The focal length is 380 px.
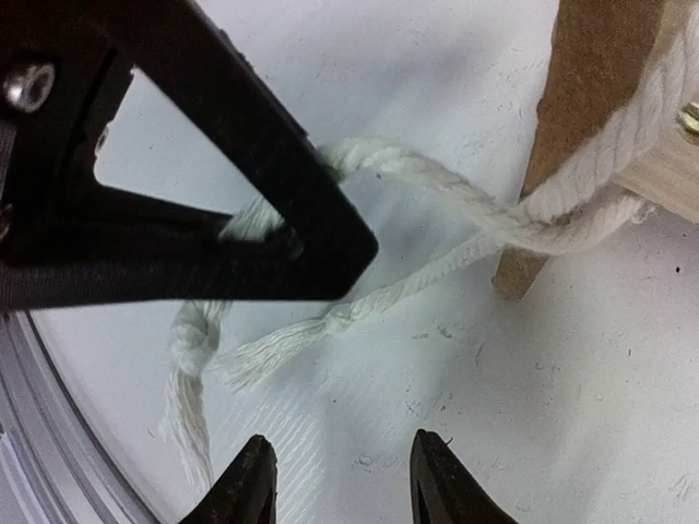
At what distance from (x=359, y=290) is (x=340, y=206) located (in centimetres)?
9.0

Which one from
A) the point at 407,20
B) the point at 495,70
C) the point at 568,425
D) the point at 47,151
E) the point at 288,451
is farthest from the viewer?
the point at 407,20

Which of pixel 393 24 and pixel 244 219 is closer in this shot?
pixel 244 219

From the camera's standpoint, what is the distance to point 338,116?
18.9 centimetres

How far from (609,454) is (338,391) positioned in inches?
4.24

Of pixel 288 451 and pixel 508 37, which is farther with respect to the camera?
pixel 508 37

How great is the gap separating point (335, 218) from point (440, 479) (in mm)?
60

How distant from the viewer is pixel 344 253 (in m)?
0.07

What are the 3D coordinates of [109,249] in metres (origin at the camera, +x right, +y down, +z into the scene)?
(-0.039, -0.002, 0.054)

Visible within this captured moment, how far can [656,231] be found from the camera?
0.12 metres

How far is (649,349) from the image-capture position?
0.11 meters

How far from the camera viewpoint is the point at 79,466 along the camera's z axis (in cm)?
14.9

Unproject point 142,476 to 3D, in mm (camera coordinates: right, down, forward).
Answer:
(-99, 105, 147)

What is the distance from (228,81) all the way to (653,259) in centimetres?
16.2

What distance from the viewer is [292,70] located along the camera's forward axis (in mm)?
217

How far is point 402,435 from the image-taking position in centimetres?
12.6

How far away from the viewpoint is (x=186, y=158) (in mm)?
215

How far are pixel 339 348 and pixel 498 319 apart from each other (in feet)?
0.20

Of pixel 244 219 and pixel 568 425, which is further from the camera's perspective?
pixel 568 425

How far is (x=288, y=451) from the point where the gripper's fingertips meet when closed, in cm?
5.2

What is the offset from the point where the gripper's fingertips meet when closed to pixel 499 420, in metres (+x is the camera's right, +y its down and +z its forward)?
(0.055, 0.005, 0.024)

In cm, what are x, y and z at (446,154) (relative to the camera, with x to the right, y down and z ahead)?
(4.7, -5.0, 16.2)

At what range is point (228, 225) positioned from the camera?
2.71 inches

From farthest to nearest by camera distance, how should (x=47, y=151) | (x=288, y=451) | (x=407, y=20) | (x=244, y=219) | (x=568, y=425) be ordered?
1. (x=407, y=20)
2. (x=288, y=451)
3. (x=568, y=425)
4. (x=244, y=219)
5. (x=47, y=151)

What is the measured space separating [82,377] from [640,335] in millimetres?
280

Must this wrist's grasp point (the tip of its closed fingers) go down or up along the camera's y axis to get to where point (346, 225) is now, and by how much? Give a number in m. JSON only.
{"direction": "up", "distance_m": 0.058}

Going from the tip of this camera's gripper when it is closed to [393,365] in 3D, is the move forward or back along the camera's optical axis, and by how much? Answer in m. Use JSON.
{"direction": "forward", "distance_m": 0.042}
